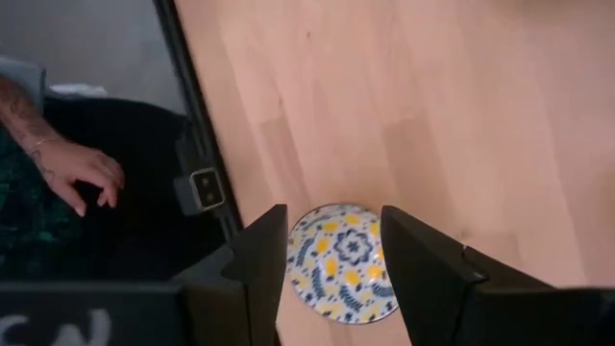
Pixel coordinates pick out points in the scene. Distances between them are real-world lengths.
Distance from the spot at (x=360, y=87) to the spot at (x=151, y=138)? -> 29.0 centimetres
Distance from the spot at (x=135, y=274) to the spot at (x=250, y=142)? -> 26.9 centimetres
Distance from the spot at (x=403, y=247) to the spot at (x=329, y=130)? -> 25.4 centimetres
The spot at (x=329, y=130) is it farther from camera than the spot at (x=151, y=138)? (yes/no) -> No
